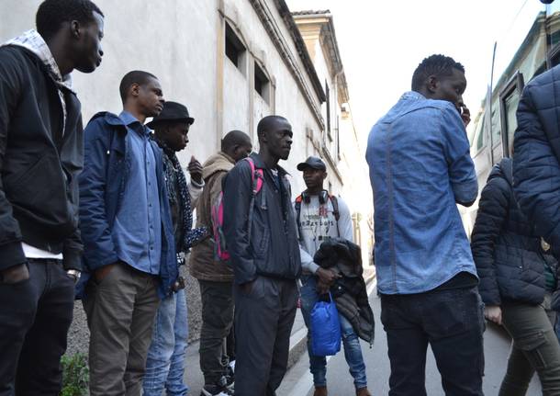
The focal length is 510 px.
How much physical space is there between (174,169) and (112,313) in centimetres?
117

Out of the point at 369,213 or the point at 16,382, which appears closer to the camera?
the point at 16,382

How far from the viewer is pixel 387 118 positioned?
262cm

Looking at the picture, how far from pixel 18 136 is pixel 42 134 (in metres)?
0.08

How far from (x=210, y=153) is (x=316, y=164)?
11.4 ft

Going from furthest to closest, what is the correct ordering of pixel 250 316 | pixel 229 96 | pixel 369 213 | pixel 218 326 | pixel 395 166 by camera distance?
pixel 369 213, pixel 229 96, pixel 218 326, pixel 250 316, pixel 395 166

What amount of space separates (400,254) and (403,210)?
20cm

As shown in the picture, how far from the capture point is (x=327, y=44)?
922 inches

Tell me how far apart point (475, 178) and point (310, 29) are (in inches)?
800

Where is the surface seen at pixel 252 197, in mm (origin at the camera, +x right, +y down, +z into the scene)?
(-165, -6, 3131)

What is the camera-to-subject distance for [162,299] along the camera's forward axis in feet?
9.81

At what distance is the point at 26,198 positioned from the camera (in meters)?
1.81

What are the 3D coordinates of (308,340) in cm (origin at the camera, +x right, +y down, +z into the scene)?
(24, 119, 430)

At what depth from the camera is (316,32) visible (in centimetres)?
2155

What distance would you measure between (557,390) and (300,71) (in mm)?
14700

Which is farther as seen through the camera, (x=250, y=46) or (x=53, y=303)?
(x=250, y=46)

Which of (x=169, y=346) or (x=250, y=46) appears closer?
(x=169, y=346)

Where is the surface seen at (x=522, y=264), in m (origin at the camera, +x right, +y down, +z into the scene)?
(1.33, 0.36, 2.82)

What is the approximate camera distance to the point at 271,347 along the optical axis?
303 cm

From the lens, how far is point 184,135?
11.9ft

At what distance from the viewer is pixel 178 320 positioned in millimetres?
3521

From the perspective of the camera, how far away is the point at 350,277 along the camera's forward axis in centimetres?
432

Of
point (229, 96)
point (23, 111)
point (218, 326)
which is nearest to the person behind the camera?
point (23, 111)
